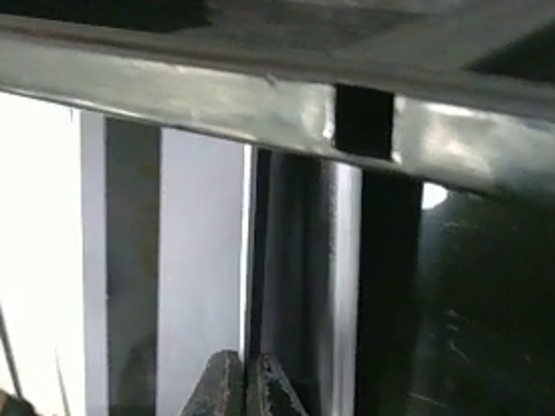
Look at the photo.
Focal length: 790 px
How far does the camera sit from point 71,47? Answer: 100 millimetres, roughly.
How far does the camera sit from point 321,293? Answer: 138 millimetres, roughly.
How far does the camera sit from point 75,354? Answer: 166 millimetres, roughly.
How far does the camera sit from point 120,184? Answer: 145 millimetres, roughly.
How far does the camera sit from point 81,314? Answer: 158 millimetres, roughly.
